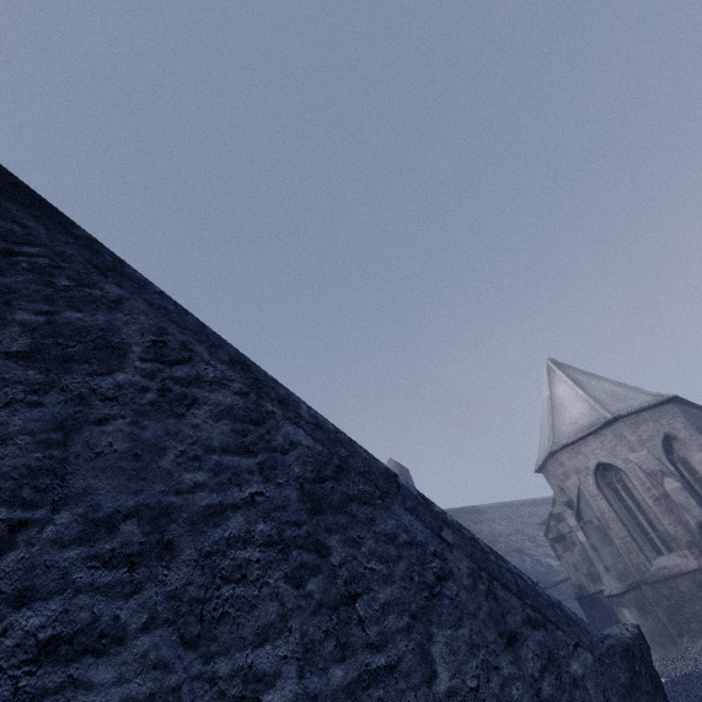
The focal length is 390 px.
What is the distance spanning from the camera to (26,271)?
208cm

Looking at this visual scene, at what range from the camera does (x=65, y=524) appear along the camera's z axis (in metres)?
1.49

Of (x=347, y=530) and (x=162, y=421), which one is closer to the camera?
(x=162, y=421)

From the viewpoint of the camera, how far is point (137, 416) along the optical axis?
1.92 meters

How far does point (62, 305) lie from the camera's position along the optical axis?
2069mm

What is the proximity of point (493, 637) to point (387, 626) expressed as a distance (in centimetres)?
75

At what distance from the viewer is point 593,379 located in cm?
1873

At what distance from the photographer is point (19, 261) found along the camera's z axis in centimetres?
209

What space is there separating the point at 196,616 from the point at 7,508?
2.68 feet

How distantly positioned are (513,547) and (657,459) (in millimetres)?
13091

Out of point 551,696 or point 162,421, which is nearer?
point 162,421

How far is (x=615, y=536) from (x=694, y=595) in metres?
2.54

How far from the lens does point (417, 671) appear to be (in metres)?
1.88

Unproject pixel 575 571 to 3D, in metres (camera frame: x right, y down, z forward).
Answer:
(9.75, 9.61, 17.20)

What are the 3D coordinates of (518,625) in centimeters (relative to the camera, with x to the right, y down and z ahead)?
(101, 168, 240)

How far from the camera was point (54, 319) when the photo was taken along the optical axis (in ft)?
6.55

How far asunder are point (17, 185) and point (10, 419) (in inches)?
69.8

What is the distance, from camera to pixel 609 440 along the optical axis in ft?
52.3

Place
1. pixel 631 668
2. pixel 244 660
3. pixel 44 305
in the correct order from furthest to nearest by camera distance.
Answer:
1. pixel 631 668
2. pixel 44 305
3. pixel 244 660

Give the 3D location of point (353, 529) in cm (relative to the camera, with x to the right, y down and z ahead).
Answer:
(1, 100, 219)

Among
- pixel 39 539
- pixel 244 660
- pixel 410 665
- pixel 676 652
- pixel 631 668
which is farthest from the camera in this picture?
pixel 676 652

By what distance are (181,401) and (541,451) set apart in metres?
20.4

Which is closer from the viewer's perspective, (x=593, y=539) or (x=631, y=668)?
(x=631, y=668)
